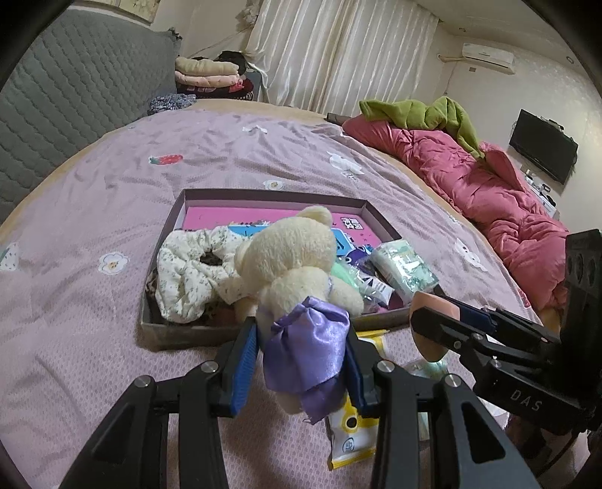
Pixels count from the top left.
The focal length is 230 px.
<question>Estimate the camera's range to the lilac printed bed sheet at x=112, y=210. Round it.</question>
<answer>Its depth is about 25 centimetres.</answer>
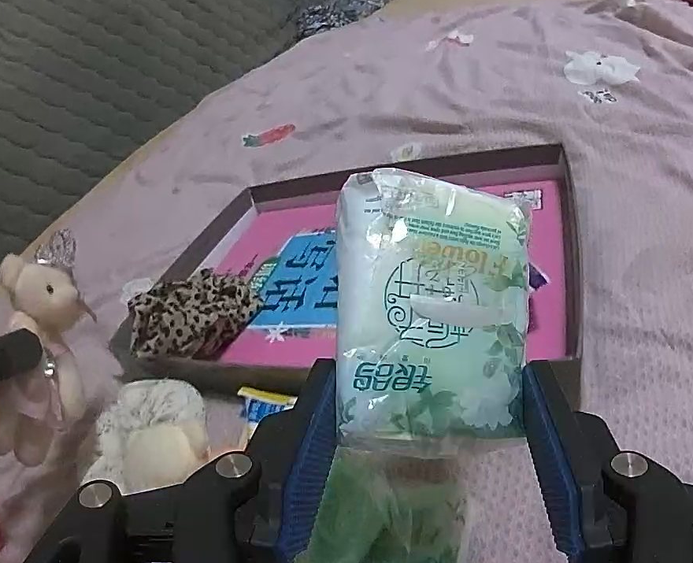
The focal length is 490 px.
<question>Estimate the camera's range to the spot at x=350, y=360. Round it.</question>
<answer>Its depth is about 12 centimetres.</answer>
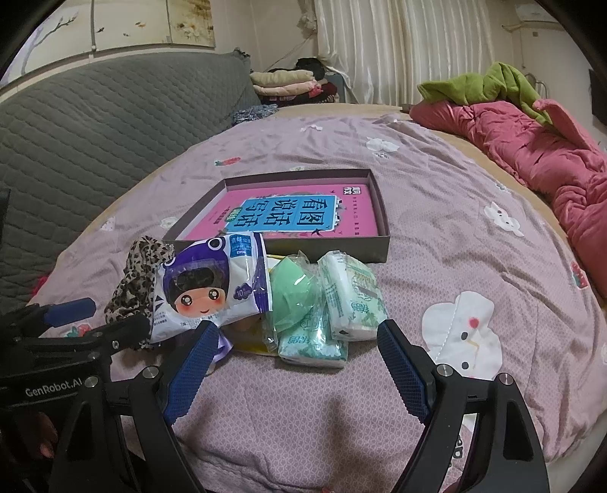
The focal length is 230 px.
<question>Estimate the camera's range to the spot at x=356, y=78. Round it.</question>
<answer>Its depth is about 205 centimetres.</answer>
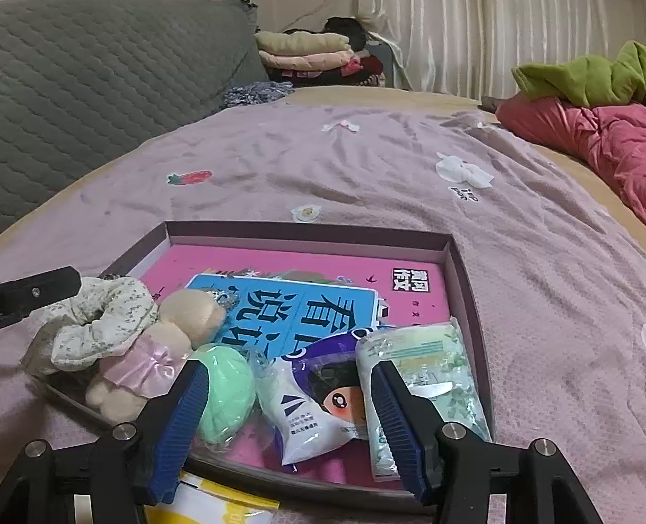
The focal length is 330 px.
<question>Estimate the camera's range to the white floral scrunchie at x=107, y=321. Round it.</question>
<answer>Its depth is about 16 centimetres.</answer>
